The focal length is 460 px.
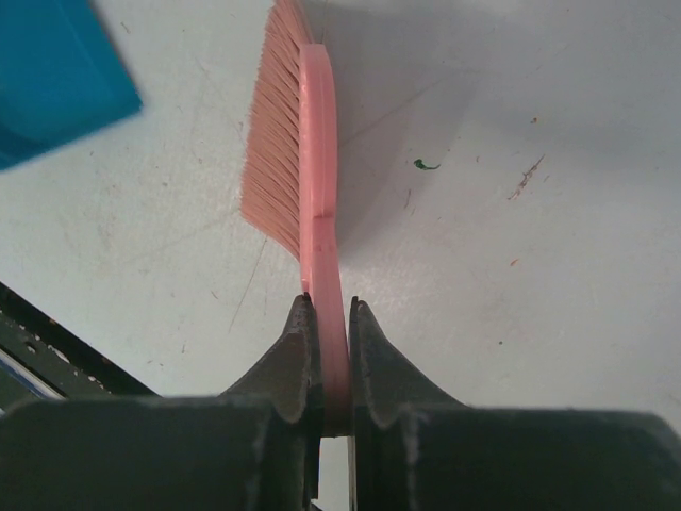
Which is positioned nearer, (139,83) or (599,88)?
(599,88)

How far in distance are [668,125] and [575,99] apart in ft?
0.119

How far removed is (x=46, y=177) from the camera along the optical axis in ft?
1.060

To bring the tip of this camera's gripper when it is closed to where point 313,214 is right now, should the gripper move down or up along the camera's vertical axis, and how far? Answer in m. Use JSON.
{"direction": "up", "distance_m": 0.030}

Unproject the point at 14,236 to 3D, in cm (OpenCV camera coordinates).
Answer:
(-25.7, -1.5, 36.0)

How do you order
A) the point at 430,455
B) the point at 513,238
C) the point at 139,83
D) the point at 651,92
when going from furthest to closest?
the point at 139,83
the point at 513,238
the point at 651,92
the point at 430,455

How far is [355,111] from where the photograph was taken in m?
0.224

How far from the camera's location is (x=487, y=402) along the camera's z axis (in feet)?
0.812

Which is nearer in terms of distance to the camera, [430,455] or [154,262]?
[430,455]

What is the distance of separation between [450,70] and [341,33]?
5.5cm

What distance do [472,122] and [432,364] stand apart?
0.424 feet

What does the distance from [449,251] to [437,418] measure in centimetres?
20.0

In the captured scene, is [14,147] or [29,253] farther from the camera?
[29,253]

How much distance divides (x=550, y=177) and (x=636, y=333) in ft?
0.271

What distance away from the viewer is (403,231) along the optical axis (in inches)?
9.23

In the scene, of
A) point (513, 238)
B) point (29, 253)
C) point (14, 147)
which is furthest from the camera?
point (29, 253)

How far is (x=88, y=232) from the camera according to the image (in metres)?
0.325

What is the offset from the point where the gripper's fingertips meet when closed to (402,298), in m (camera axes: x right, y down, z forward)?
(0.034, 0.006, 0.097)

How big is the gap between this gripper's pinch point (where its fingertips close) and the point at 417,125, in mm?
108

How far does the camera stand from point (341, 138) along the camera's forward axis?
231 millimetres

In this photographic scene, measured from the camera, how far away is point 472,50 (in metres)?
0.196

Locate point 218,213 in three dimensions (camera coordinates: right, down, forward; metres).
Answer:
(-0.073, -0.025, 0.276)

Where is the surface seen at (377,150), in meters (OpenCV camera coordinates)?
(0.018, -0.052, 0.226)

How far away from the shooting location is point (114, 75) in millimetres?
271

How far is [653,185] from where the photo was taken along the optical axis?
0.610 feet

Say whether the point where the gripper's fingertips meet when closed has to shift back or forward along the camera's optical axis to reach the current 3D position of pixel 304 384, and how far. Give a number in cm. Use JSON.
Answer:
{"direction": "back", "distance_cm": 6.7}

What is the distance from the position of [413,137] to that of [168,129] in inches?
5.76
